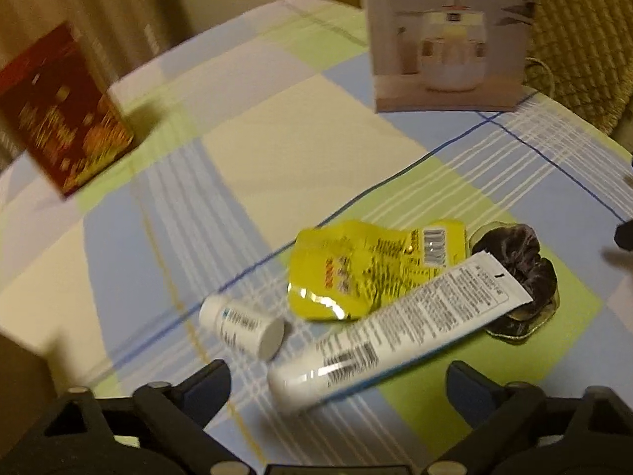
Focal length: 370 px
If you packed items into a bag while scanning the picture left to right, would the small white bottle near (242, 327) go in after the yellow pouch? no
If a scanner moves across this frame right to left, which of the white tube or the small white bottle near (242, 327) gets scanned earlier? the white tube
